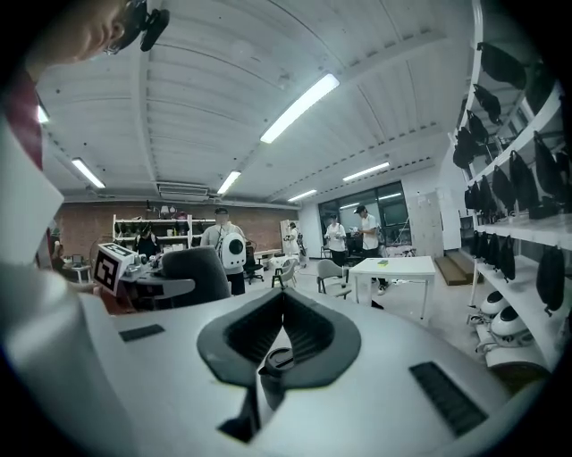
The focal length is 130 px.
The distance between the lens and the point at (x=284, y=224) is 5.27 m.
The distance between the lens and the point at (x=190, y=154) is 2.14 m.
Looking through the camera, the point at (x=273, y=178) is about 3.74 m away.
